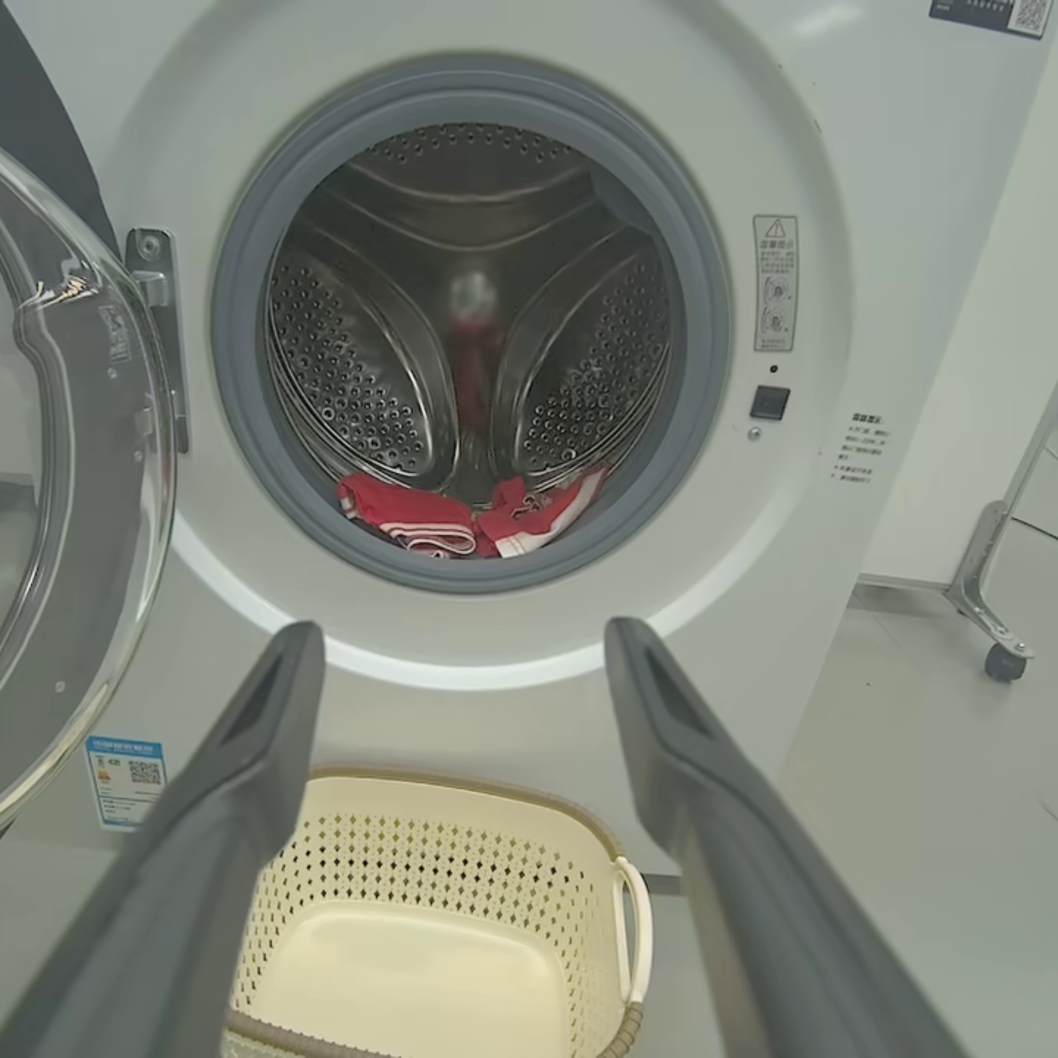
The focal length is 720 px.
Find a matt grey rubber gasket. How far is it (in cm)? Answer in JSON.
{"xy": [479, 85], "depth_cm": 39.9}
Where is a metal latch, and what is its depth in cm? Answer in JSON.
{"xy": [146, 244], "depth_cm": 44.2}
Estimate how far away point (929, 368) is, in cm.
43.9
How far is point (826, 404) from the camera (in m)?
0.458
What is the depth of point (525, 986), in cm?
57.6
